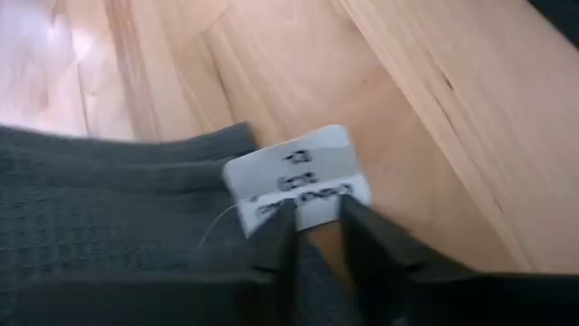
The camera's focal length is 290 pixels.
Up or down in image to aim the fingers at the white tag @ (298, 177): up
the white tag @ (298, 177) left-right offset from the fingertips: left by 0.3 inches
